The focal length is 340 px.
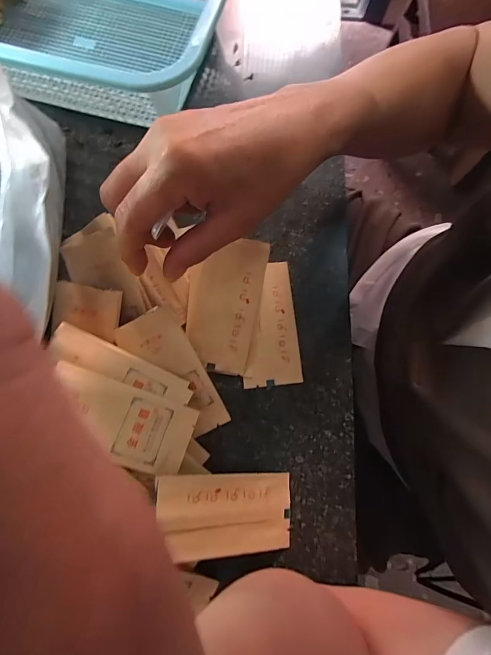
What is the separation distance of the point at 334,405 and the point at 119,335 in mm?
189

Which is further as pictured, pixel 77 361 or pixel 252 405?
pixel 252 405

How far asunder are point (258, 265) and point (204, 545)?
208 mm

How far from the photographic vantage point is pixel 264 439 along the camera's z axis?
0.295 meters

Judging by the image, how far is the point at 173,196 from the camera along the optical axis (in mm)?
175

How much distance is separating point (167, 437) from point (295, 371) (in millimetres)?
121

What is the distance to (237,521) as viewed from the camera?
0.855 feet

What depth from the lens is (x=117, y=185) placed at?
18.8 centimetres

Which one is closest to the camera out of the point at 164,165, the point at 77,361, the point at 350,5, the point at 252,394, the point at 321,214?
the point at 164,165

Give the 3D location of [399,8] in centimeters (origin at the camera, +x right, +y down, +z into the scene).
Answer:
(63.9, -133.4, 140.0)

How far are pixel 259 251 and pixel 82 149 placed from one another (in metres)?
0.231

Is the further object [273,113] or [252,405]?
[252,405]

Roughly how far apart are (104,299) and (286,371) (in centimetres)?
16.4

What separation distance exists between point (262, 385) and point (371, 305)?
16.6cm

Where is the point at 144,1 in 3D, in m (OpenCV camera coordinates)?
(-0.125, -0.399, 0.393)

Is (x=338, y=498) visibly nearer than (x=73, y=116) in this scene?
Yes

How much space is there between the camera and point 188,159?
0.539 ft

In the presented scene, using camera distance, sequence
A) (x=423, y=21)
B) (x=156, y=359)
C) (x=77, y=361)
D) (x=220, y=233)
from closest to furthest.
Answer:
(x=220, y=233) < (x=77, y=361) < (x=156, y=359) < (x=423, y=21)

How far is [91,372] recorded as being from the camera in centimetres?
24.7

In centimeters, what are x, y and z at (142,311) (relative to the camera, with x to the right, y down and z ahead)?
(-8.6, -1.3, 28.3)

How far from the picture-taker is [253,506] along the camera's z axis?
0.876 ft

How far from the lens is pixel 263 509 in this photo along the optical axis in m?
0.271

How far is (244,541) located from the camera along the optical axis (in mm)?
261
